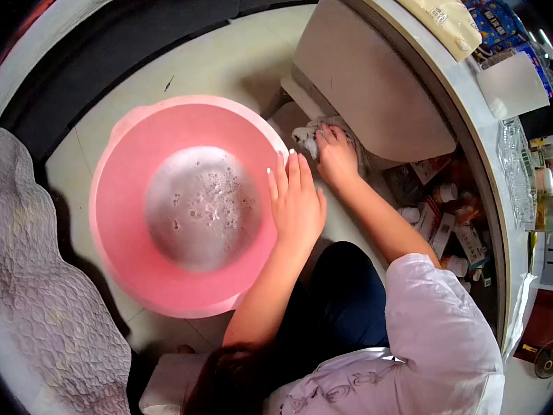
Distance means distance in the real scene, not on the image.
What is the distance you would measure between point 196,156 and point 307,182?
316mm

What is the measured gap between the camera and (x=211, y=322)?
0.511 meters

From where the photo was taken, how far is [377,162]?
0.382 m

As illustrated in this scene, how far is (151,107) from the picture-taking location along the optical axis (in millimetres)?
301

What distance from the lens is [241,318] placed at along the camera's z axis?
0.908ft

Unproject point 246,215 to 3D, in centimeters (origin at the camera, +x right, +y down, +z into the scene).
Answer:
(-7.3, 2.0, 50.7)

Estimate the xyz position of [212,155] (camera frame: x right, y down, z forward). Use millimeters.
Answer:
(-160, -130, 499)

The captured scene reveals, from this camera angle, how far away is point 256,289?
28.8 cm

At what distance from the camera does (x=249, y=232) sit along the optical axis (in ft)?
1.677

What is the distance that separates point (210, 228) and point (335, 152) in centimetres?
33.2

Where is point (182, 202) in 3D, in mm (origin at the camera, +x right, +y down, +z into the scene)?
(-227, -14, 477)

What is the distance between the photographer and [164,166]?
46.8 cm

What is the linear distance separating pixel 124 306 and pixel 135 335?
10.2 cm

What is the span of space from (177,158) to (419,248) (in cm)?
54.6

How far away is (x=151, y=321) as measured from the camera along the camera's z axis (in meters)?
0.466

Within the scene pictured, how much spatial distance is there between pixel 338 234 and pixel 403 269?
309 millimetres

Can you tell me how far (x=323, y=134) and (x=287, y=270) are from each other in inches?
10.76

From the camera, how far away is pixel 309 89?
15.84 inches
